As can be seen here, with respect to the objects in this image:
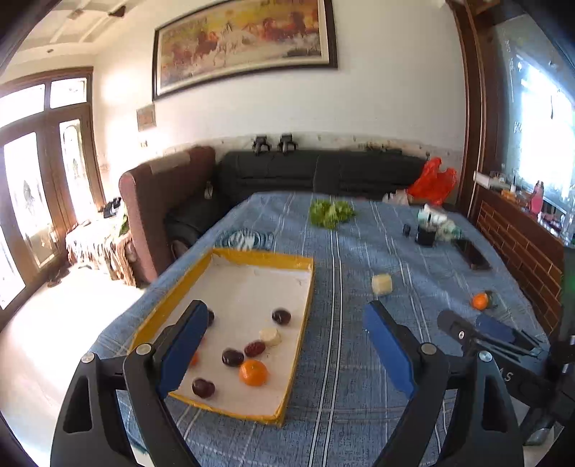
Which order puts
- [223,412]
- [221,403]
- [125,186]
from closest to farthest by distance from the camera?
[223,412] < [221,403] < [125,186]

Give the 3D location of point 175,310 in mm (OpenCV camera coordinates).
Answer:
(-195, 121, 342)

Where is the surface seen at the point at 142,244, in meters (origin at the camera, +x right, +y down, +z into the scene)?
(-0.993, 0.015, 1.289)

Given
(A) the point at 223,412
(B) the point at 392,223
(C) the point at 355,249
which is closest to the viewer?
(A) the point at 223,412

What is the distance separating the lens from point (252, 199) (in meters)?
0.82

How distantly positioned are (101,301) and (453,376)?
6.803 ft

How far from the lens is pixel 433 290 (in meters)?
0.36

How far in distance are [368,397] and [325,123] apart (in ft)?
6.01

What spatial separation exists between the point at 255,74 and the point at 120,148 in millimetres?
1985

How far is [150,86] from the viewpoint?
163.1 cm

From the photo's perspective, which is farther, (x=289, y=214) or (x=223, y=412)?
(x=289, y=214)

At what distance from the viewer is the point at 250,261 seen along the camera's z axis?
0.46 metres

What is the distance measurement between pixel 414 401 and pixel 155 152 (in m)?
2.71

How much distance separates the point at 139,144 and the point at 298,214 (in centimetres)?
243.6

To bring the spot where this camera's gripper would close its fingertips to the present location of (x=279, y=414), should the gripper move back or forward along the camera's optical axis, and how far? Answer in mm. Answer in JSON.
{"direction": "forward", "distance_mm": 42}

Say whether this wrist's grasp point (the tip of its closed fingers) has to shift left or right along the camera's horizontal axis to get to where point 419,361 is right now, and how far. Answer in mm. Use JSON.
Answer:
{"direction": "right", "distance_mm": 52}

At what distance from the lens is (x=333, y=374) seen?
9.97 inches

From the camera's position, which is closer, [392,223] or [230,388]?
[230,388]

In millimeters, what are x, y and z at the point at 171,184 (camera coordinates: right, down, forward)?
(-813, -404, 1378)

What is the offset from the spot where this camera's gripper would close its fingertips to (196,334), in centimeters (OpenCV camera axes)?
(-4.5, 1.2, -3.4)

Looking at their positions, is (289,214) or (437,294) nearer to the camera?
(437,294)

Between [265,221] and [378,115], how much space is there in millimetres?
1499

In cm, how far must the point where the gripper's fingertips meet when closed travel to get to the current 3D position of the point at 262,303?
26.1

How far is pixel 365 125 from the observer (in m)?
1.54

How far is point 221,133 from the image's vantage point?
71.29 inches

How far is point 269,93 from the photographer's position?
1.57 meters

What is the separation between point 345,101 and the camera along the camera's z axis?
1479 mm
